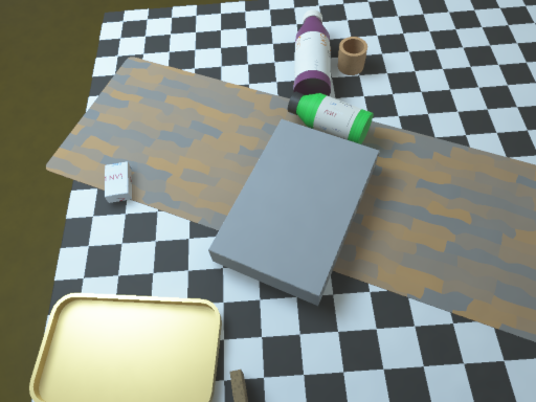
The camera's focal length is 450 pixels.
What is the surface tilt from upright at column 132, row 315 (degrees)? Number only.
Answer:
90
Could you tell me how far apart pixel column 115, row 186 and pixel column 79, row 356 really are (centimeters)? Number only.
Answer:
20.9
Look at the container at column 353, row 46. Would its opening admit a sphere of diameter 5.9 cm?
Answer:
No
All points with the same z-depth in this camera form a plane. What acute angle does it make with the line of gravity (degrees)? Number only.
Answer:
60
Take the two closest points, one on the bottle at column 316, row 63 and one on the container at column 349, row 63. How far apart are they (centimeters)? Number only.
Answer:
1.3
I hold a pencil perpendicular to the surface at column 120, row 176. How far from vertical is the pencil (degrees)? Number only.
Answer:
0
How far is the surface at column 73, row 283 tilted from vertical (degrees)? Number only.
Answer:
90
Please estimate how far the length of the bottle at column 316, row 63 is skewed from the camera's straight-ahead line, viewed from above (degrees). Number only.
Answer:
8
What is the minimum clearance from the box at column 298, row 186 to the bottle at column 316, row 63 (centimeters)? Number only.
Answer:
5.9
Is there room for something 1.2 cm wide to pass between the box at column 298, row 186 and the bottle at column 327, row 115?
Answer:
No
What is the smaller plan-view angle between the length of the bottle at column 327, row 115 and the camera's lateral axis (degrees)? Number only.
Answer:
30
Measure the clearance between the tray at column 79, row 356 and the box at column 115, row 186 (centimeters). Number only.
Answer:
12.6
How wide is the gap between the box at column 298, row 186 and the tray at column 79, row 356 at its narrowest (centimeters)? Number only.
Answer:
4.7
